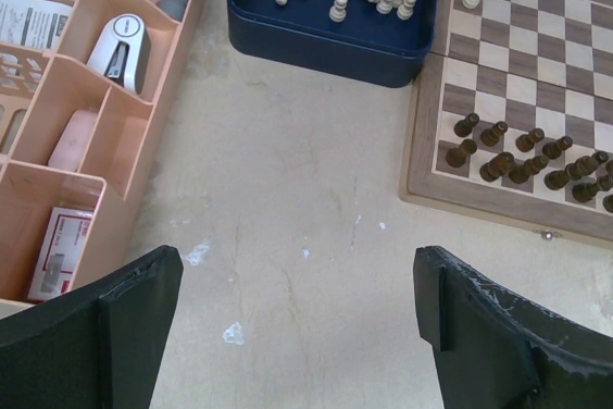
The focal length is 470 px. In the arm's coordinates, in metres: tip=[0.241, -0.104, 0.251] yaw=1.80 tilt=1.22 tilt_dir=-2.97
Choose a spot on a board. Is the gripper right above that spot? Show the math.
Board: at (559, 59)
Spot straight below the gripper: (271, 321)
Offset right in the picture ≈ 0.276 m
Offset up in the picture ≈ 0.252 m
Picture right, in the arm's axes = (cos(yaw), sin(yaw)) = (cos(1.80), sin(1.80)) = (-0.227, 0.974)
Picture up, in the arm's axes = (-sin(yaw), cos(yaw)) = (-0.974, -0.227)
Move = offset right · picture right + offset up · picture up = 0.276 · (-0.227, 0.974) + 0.252 · (-0.974, -0.227) = (-0.308, 0.212) m
Goal = tip + move = (0.241, -0.104) + (-0.308, 0.212) = (-0.067, 0.108) m
Length of the move = √((-0.308)² + 0.212²) = 0.374 m
Lined up (within 0.02 m)? 0.374 ≥ 0.02, so no
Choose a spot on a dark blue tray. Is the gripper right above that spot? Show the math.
Dark blue tray: at (370, 48)
Spot straight below the gripper: (271, 321)
Offset right in the picture ≈ 0.073 m
Offset up in the picture ≈ 0.221 m
Picture right, in the arm's axes = (cos(yaw), sin(yaw)) = (cos(1.80), sin(1.80)) = (-0.227, 0.974)
Picture up, in the arm's axes = (-sin(yaw), cos(yaw)) = (-0.974, -0.227)
Move = offset right · picture right + offset up · picture up = 0.073 · (-0.227, 0.974) + 0.221 · (-0.974, -0.227) = (-0.232, 0.021) m
Goal = tip + move = (0.241, -0.104) + (-0.232, 0.021) = (0.009, -0.083) m
Length of the move = √((-0.232)² + 0.021²) = 0.233 m
Lined up (within 0.02 m)? 0.233 ≥ 0.02, so no
